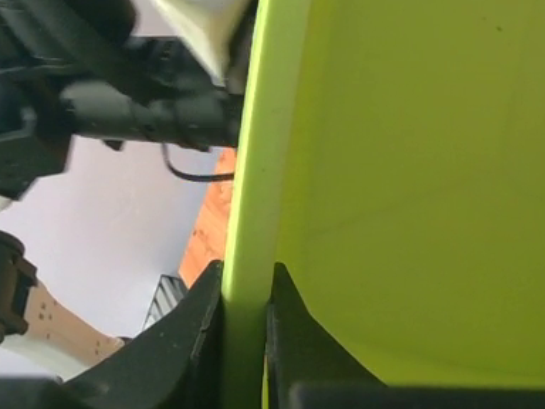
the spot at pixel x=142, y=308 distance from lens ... 109.3 cm.
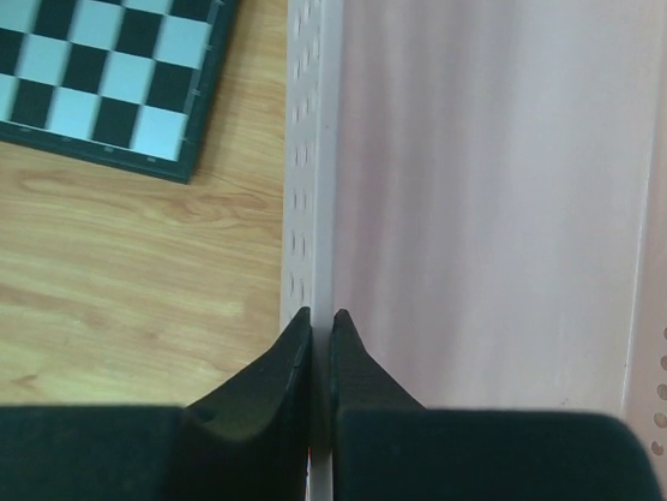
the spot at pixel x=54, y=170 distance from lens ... 41.9 cm.
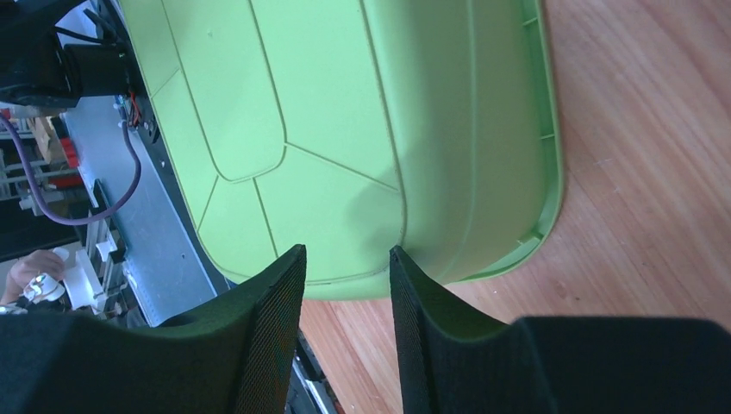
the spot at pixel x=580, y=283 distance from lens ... 18.2 cm.
